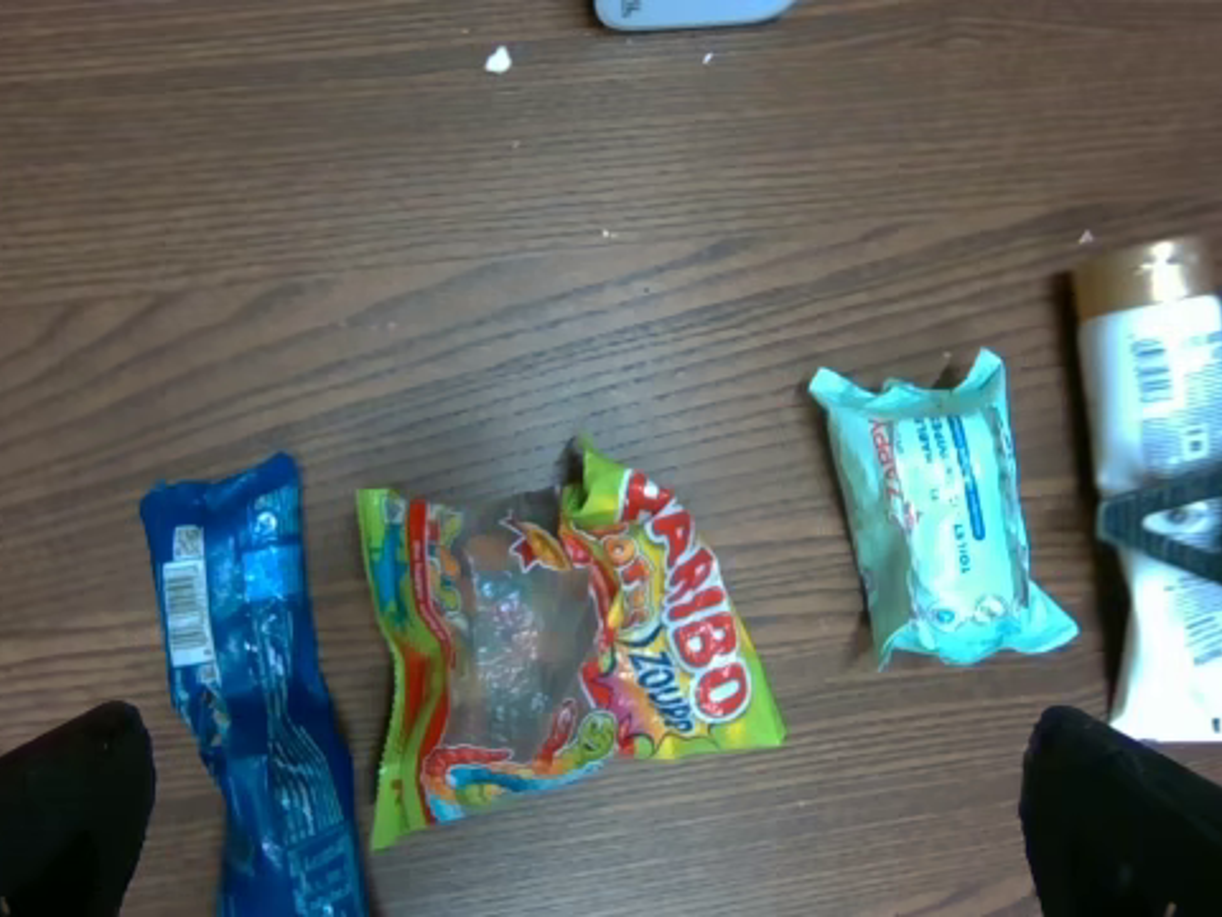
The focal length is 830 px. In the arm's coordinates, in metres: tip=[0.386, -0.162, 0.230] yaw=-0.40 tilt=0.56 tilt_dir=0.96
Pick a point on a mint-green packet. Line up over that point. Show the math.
Mint-green packet: pixel (961, 607)
Going straight down, the gripper lands at: (499, 612)
Error right in the image ≈ 0.172 m
Error up in the image ≈ 0.001 m
Image right, in the arm's axes = (cos(yaw), sin(yaw)) = (cos(-0.40), sin(-0.40)) = (0.921, -0.389)
Image up, in the arm's axes = (-sin(yaw), cos(yaw)) = (0.389, 0.921)
Move = error right × image right + error up × image up = 0.172 × (0.921, -0.389) + 0.001 × (0.389, 0.921) = (0.159, -0.066) m
New position = tip + move = (0.386, -0.162) + (0.159, -0.066) = (0.545, -0.228) m
Length of the move = √(0.159² + (-0.066)²) = 0.172 m
Lined up before moving (within 0.02 m)? 0.172 ≥ 0.02, so no
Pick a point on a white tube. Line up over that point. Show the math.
White tube: pixel (1215, 686)
Going straight down, the gripper lands at: (499, 612)
Error right in the image ≈ 0.287 m
Error up in the image ≈ -0.032 m
Image right, in the arm's axes = (cos(yaw), sin(yaw)) = (cos(-0.40), sin(-0.40)) = (0.921, -0.389)
Image up, in the arm's axes = (-sin(yaw), cos(yaw)) = (0.389, 0.921)
Move = error right × image right + error up × image up = 0.287 × (0.921, -0.389) + (-0.032) × (0.389, 0.921) = (0.252, -0.141) m
New position = tip + move = (0.386, -0.162) + (0.252, -0.141) = (0.638, -0.303) m
Length of the move = √(0.252² + (-0.141)²) = 0.289 m
Lined up before moving (within 0.02 m)? 0.289 ≥ 0.02, so no
